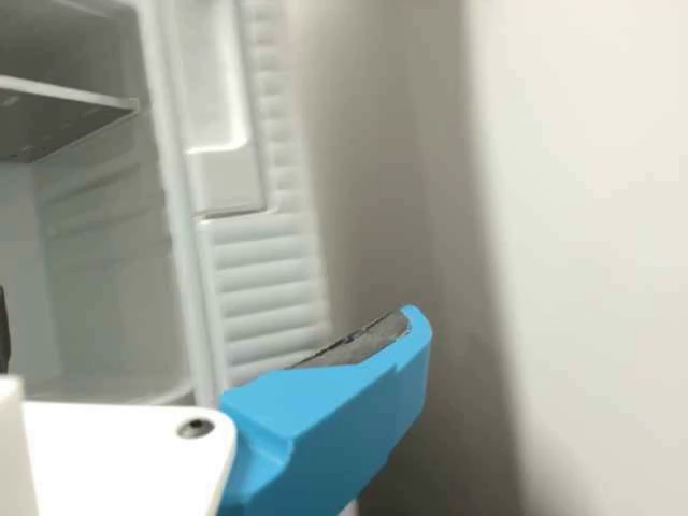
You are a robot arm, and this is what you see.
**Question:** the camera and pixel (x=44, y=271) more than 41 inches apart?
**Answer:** no

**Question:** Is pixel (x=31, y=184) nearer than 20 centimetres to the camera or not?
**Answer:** no

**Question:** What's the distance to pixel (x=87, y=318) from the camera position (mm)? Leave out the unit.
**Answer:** 536

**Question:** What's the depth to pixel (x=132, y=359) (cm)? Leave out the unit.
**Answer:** 49.6

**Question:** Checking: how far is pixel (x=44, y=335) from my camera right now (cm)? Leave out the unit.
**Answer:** 57.5

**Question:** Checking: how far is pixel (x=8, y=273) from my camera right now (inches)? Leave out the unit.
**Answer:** 21.8

